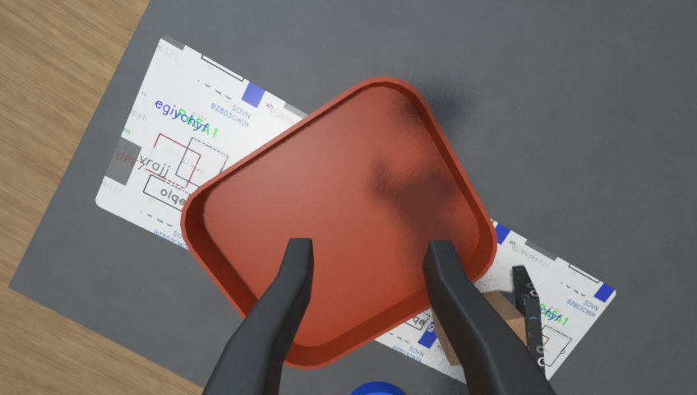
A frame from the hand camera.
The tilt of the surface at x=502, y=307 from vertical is 0 degrees.
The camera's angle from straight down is 12 degrees.
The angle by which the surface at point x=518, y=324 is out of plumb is 90 degrees.
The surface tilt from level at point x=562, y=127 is 0 degrees.
